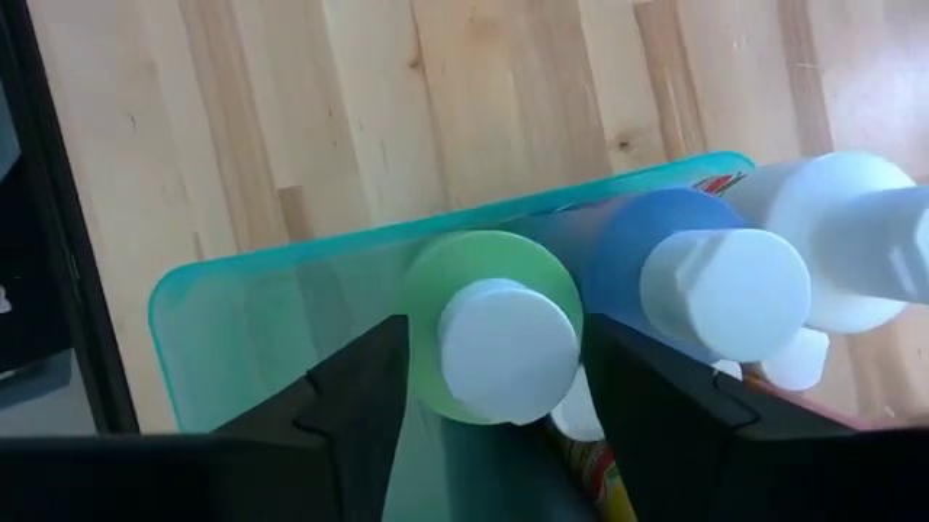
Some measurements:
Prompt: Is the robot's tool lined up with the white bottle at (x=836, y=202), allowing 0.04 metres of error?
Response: no

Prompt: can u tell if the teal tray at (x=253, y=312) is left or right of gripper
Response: left

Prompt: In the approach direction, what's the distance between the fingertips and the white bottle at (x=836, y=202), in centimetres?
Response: approximately 2.1 centimetres

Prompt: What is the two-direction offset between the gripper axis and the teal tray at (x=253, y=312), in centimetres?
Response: left 11.9 centimetres / down 5.7 centimetres

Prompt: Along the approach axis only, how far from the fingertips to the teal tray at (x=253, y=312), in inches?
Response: approximately 4.9 inches

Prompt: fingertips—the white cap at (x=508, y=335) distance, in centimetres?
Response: approximately 1.9 centimetres

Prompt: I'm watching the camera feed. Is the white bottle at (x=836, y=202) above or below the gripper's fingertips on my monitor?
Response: above

